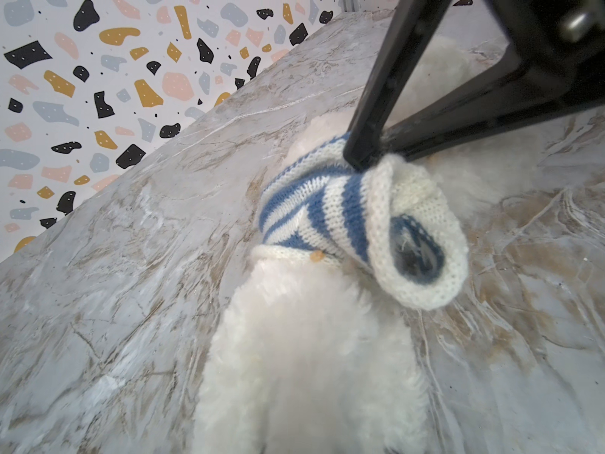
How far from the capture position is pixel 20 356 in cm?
31.1

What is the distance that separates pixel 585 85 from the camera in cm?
6.7

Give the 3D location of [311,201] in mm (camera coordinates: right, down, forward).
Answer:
(4, -9, 98)

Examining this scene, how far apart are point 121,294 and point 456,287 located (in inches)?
14.47

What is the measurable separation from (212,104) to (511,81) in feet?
2.14

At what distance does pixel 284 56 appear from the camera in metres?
0.63

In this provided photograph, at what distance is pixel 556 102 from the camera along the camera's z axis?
7.2 centimetres

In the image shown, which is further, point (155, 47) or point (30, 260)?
point (155, 47)

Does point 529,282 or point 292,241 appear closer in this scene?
point 292,241

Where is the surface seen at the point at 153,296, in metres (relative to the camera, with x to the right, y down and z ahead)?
(-0.173, 0.076, 0.296)

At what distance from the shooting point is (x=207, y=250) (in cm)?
31.3

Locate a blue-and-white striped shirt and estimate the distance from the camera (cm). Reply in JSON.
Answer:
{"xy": [340, 204], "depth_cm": 8.8}

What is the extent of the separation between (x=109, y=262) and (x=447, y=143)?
0.43 meters

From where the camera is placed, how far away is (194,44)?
560 millimetres

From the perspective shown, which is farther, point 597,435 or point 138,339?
point 138,339

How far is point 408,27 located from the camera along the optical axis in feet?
0.24

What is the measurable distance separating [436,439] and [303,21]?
0.81 meters

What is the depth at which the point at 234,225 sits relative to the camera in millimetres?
324
